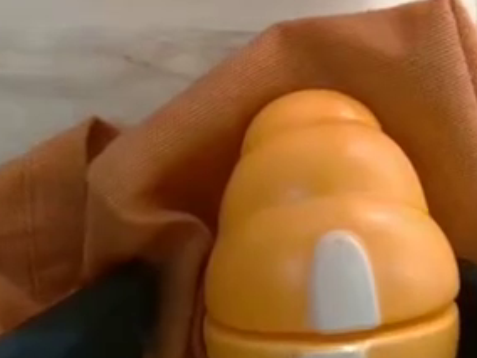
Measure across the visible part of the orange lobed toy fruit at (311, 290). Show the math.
True size ≈ 3.9 cm
Edge pixels: (205, 290), (457, 290)
Apparent size = 457 − 205 = 252 px
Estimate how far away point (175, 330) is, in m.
0.10
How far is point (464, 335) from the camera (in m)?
0.10
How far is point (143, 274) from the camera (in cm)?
10.0
